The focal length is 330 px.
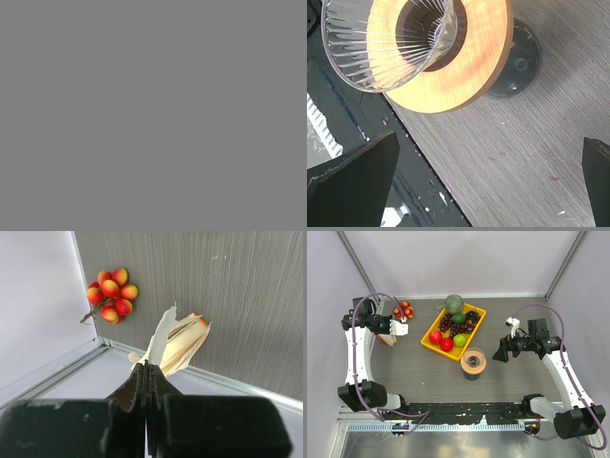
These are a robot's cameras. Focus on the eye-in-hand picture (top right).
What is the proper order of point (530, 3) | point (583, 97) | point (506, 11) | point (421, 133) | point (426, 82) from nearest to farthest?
point (506, 11)
point (426, 82)
point (583, 97)
point (530, 3)
point (421, 133)

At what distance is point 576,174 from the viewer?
321mm

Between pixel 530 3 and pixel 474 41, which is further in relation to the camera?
pixel 530 3

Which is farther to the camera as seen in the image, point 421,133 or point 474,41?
point 421,133

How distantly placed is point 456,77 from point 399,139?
0.228 m

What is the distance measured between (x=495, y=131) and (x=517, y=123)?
0.093ft

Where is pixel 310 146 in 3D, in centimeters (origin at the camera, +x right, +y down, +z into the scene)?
(-21.8, 4.9, 51.6)

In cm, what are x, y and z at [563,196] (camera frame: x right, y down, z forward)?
(10.7, 8.4, 32.8)

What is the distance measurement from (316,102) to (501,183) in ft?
1.015

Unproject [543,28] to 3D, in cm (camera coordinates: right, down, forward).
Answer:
(9.0, -9.0, 33.6)

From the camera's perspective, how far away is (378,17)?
0.257 meters

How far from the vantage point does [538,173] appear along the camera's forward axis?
1.120 ft

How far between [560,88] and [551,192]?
10.8 centimetres

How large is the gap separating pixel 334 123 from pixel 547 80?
0.313 metres

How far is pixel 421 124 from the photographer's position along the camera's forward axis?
0.417 metres

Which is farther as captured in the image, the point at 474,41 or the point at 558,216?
the point at 558,216

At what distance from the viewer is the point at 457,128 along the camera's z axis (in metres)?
0.390

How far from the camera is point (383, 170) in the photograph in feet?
0.450

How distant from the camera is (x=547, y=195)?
0.336 m

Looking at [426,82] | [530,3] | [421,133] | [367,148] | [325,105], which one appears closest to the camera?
[367,148]

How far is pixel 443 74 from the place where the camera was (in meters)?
0.231

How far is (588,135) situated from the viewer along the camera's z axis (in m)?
0.315

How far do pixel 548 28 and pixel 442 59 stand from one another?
0.509ft
